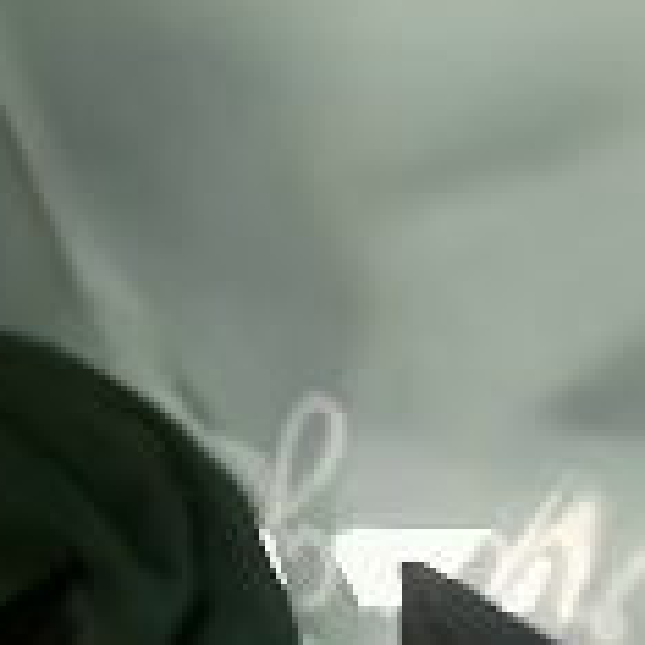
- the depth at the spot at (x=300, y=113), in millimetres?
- About 171 mm.
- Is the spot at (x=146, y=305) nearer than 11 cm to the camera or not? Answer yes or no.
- No
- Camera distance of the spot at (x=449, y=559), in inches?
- It's about 7.7 in away.
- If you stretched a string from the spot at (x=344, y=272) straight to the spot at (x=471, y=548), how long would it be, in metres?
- Close to 0.047 m.
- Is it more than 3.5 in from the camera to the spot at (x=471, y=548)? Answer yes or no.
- Yes
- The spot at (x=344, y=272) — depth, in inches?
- It's roughly 7.1 in from the lens.
